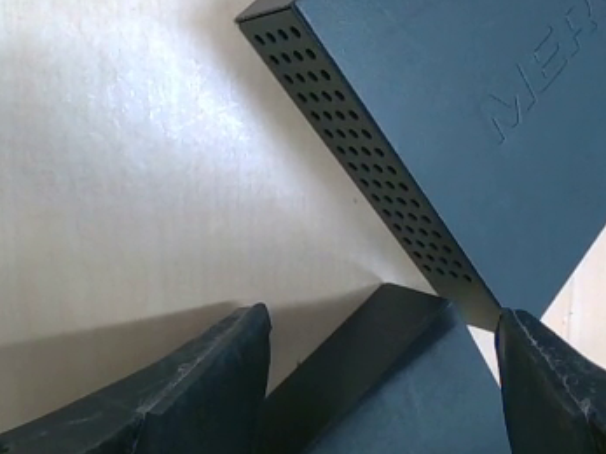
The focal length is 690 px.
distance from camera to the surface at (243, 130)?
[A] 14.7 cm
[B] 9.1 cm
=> A
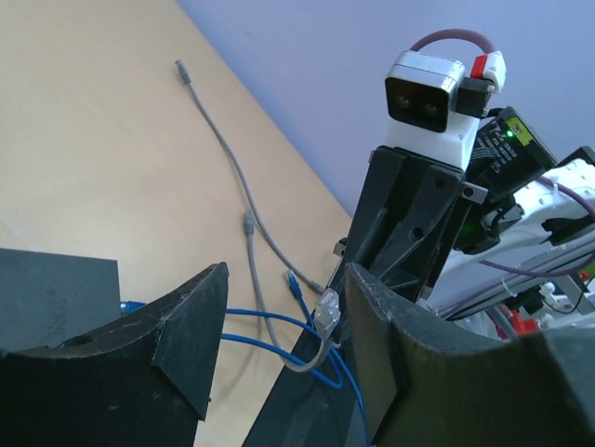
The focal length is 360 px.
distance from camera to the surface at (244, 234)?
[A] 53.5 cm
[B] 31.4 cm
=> A
